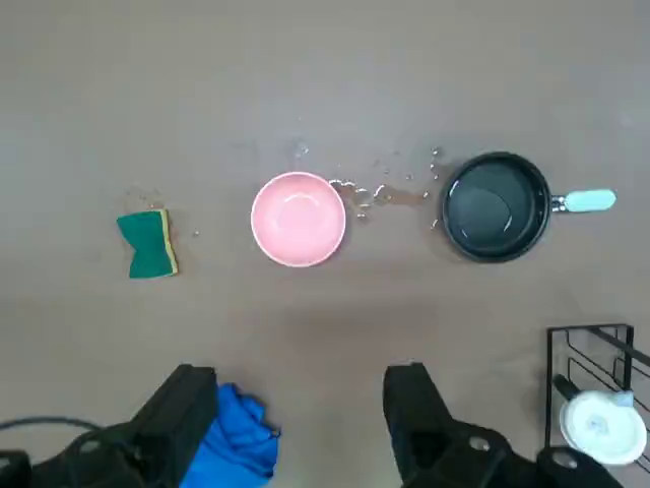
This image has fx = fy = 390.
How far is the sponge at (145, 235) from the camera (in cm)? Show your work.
Real span: about 10.0 cm
Edges: (141, 213), (153, 277)
Apparent span = sqrt((153 - 141)^2 + (277 - 213)^2) = 65 px
Depth = focal length * real span / apparent span = 390 * 10.0 / 65 = 60.0 cm
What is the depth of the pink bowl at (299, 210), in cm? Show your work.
Real span: about 13.6 cm
Edges: (298, 172), (298, 266)
Apparent span = 266 - 172 = 94 px
Depth = focal length * real span / apparent span = 390 * 13.6 / 94 = 56.4 cm
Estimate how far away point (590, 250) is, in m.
0.612
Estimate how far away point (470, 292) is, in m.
0.624
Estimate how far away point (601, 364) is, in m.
0.635
